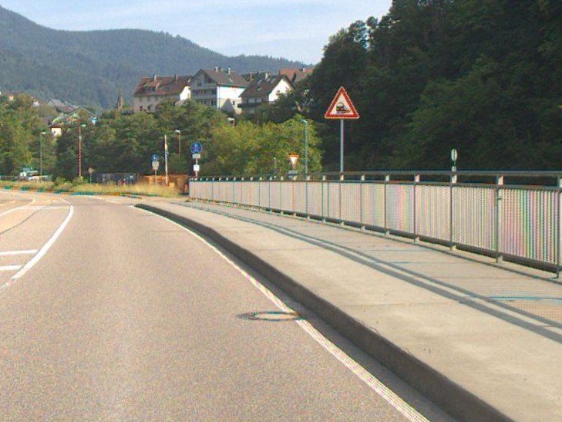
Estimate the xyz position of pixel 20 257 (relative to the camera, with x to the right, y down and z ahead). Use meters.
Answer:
(-4.56, 0.78, 21.49)

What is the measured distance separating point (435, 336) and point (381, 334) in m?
0.60

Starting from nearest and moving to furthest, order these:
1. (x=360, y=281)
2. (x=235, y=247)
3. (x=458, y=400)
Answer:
(x=458, y=400) < (x=360, y=281) < (x=235, y=247)

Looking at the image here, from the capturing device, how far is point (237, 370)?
9.76 meters

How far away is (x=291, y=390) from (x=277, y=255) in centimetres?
1065

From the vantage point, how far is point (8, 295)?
49.2 feet

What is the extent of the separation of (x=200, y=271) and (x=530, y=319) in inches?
331

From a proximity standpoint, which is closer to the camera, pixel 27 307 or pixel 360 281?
pixel 27 307

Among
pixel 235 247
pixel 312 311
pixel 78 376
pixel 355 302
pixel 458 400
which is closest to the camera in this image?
pixel 458 400

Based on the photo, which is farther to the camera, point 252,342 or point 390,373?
point 252,342

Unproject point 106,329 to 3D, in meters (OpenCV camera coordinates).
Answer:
(-1.69, 1.10, 12.01)

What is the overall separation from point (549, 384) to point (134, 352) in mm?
3837

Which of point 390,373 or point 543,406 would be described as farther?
point 390,373

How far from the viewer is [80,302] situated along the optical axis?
46.9ft

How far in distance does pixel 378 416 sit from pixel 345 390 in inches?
37.9

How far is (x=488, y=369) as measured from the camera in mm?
8796

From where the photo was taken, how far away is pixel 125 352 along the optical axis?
10.4 m

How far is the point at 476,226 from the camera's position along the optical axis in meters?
18.9

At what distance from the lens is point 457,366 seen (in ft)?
28.8

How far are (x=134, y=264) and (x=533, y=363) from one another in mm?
11988

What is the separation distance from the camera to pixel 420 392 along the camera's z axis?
896 centimetres

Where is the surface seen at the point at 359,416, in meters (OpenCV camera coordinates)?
(0.49, 1.24, 8.03)

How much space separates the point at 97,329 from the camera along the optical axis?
12.0 metres
